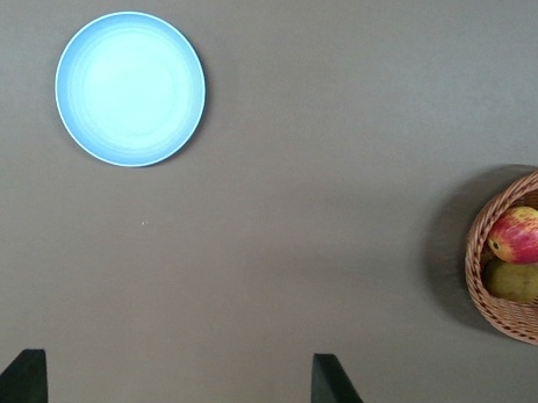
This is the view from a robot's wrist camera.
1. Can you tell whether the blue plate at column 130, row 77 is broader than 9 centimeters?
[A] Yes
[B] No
A
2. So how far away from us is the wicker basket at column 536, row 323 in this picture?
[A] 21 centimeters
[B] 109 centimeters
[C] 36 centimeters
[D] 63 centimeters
D
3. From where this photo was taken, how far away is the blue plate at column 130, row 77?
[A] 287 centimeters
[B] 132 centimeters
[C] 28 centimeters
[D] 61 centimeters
D
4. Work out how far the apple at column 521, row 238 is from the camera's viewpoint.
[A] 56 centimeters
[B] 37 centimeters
A
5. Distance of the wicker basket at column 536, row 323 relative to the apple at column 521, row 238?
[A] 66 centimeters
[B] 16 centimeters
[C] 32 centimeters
B
